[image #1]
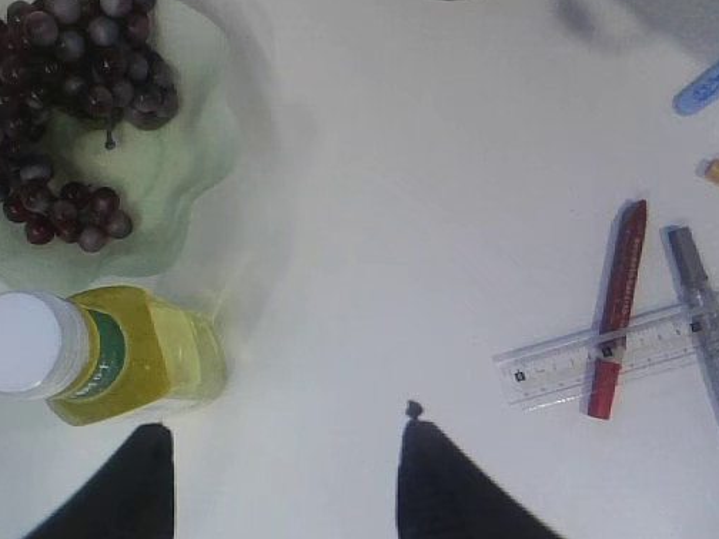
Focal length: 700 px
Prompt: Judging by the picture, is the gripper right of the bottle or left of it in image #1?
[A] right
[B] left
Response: [A] right

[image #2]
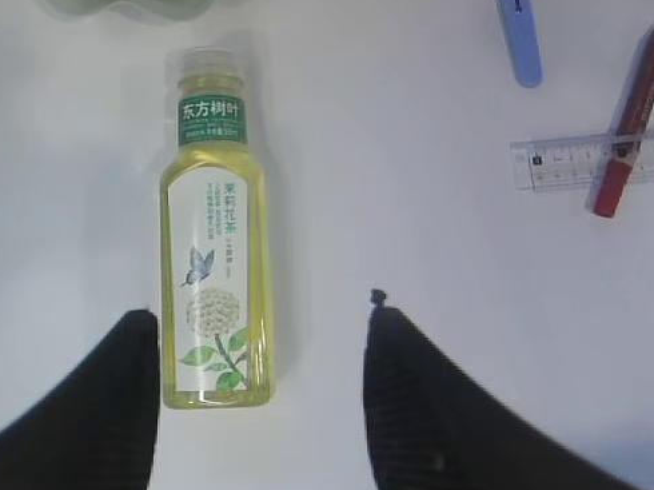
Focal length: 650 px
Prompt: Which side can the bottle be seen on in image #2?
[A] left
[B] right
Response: [A] left

